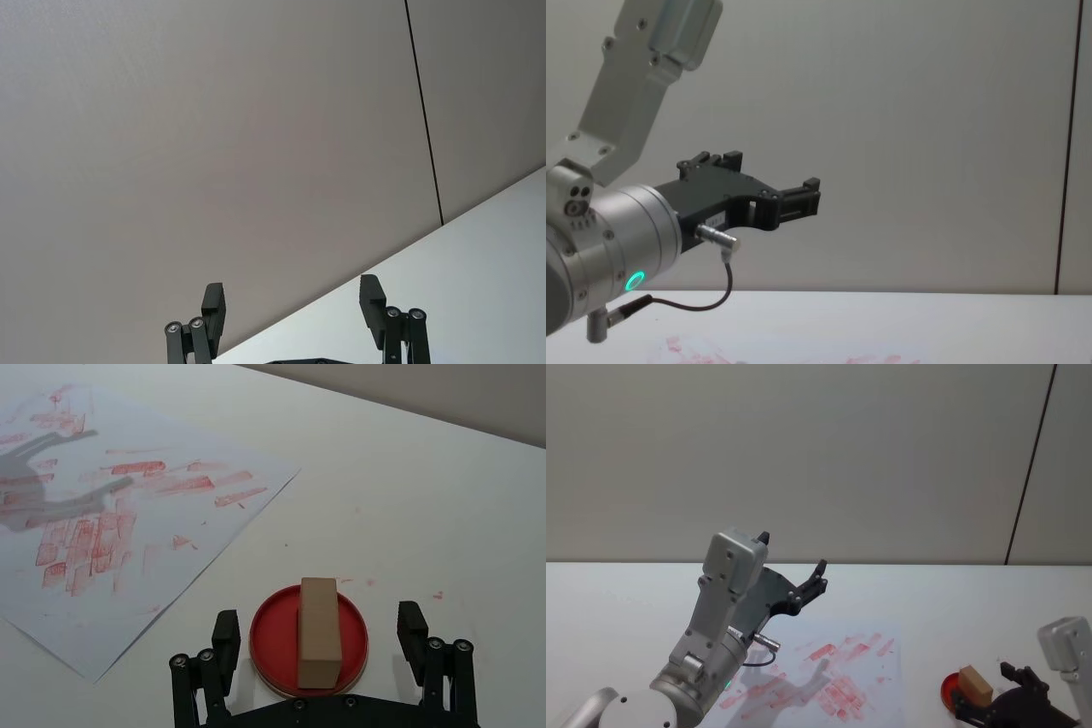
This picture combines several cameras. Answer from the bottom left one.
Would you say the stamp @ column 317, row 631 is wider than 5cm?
No.
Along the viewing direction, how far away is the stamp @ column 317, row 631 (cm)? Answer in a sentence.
The camera is 18.0cm from the stamp @ column 317, row 631.
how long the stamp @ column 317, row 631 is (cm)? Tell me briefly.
Best guess, 5.5cm.
